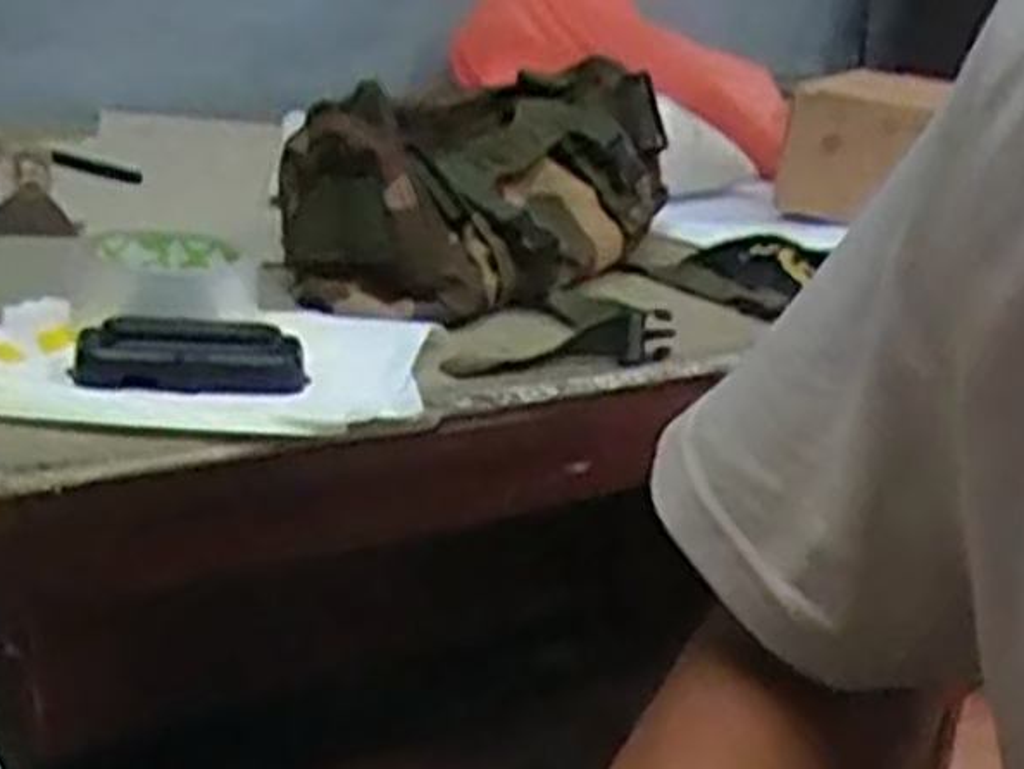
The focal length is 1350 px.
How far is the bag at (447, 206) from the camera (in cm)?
88.0
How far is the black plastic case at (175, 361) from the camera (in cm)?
65.2
